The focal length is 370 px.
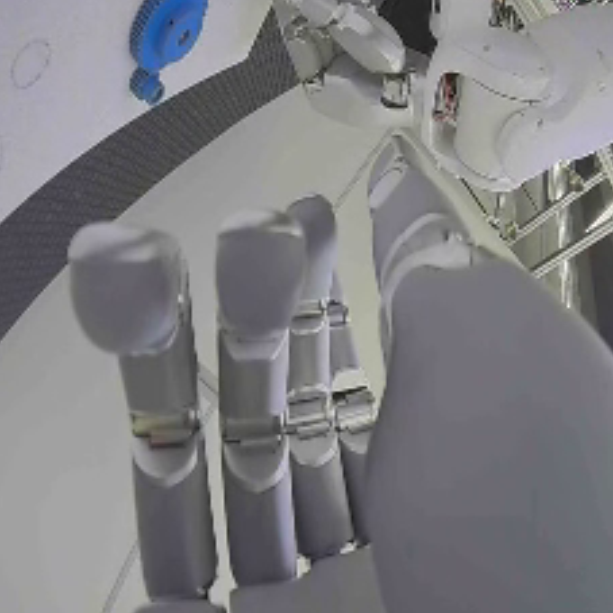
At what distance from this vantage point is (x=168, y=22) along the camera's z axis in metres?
0.219

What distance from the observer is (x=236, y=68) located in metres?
0.407

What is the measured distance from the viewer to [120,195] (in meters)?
0.389

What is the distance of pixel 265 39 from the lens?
406 millimetres

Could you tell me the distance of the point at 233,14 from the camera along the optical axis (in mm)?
307

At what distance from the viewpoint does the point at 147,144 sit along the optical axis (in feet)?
1.196

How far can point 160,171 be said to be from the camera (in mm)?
443
